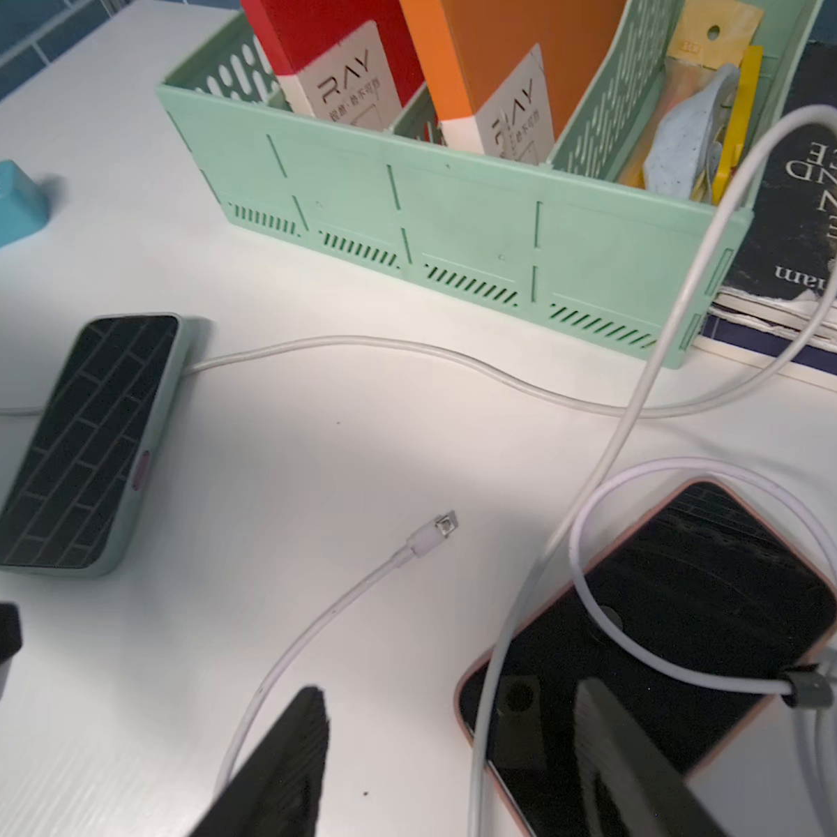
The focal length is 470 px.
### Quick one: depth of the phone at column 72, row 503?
24.8 cm

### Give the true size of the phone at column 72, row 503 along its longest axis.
14.9 cm

